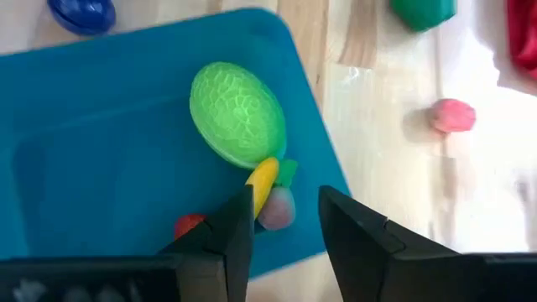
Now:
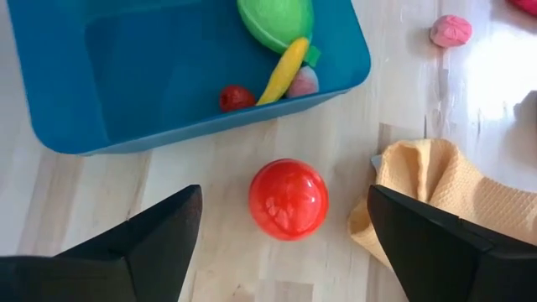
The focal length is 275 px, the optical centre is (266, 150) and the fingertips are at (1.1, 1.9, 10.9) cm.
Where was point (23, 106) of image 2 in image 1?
out of view
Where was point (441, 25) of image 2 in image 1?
[442, 111]
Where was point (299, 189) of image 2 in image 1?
out of view
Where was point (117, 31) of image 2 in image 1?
[53, 149]
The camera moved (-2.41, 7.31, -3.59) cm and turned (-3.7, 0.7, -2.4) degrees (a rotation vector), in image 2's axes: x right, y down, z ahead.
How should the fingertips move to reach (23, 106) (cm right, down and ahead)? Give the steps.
Match in image 1: out of view, so can't triangulate
Depth ~ 18.9 cm
Right of the camera ~ -16.9 cm
Down from the camera ~ -3.0 cm
Offset = (right, down, depth) - fingertips = (-16.9, -3.0, 18.9) - (1.1, 1.9, 10.9) = (-18.0, -4.9, 8.0) cm
Between the fingers? no
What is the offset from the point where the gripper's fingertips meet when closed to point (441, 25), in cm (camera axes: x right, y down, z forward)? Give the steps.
Match in image 1: (442, 111)
Lens distortion: small
Without the rotation = (442, 111) rotated by (3.7, -0.7, 2.4) degrees = (441, 100)
Shift in y = 100 - 25 = 75 px
Pixels from centre = 100 - 150 = -50 px
Depth = (focal length * move down - pixels from centre * move ahead) / shift = (275 * 7.31 - (-50) * (-3.59)) / 75 = (2010.25 - 179.5) / 75 = 1830.75 / 75 = 24.4 cm
Right of the camera ~ 15.8 cm
Down from the camera ~ -11.3 cm
Offset = (right, down, depth) - fingertips = (15.8, -11.3, 24.4) - (1.1, 1.9, 10.9) = (14.7, -13.2, 13.5) cm
Between the fingers? no
